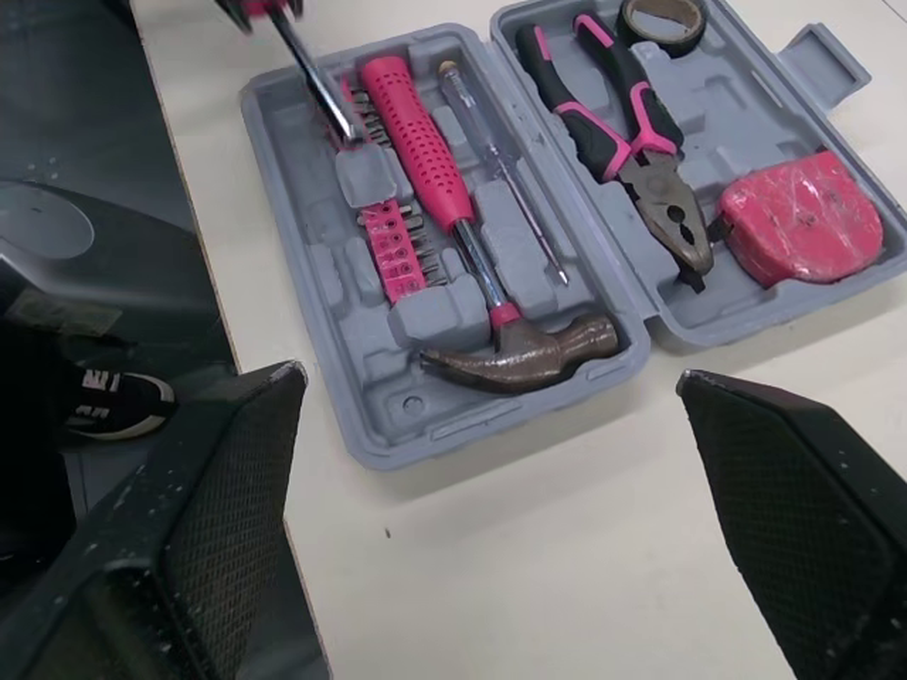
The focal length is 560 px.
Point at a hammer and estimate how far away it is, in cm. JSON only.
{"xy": [530, 360], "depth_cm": 21.0}
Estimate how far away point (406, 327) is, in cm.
21.6
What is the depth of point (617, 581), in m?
0.197
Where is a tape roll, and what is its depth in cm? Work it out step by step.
Position in the image: (672, 24)
Edge pixels: (618, 29), (705, 29)
Size in pixels = 705 - 618 = 87 px
Physical size ≈ 4.4 cm
Depth = focal length × physical size / size in pixels = 560 × 4.4 / 87 = 28.3 cm
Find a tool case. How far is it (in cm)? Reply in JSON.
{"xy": [747, 105], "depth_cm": 26.8}
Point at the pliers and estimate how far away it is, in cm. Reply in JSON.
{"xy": [644, 163], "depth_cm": 25.2}
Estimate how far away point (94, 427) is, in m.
0.879
